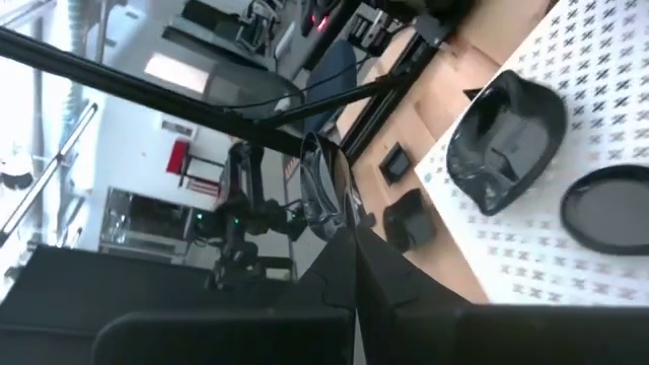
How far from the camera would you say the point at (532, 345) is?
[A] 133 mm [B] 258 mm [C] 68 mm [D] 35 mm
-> D
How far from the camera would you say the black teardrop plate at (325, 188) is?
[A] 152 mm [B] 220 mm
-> A
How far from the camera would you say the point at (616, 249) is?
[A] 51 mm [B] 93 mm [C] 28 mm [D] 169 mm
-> D
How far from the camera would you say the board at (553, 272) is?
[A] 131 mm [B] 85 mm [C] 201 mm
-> C
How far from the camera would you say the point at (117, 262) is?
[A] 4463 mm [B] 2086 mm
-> B
